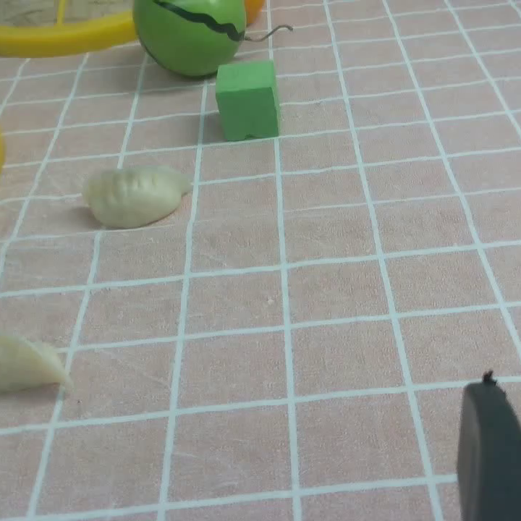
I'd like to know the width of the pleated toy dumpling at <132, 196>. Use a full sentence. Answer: The true width of the pleated toy dumpling at <132, 196> is 0.032 m.
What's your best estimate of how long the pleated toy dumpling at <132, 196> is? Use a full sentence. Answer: Judging from the image, the pleated toy dumpling at <132, 196> is about 0.057 m long.
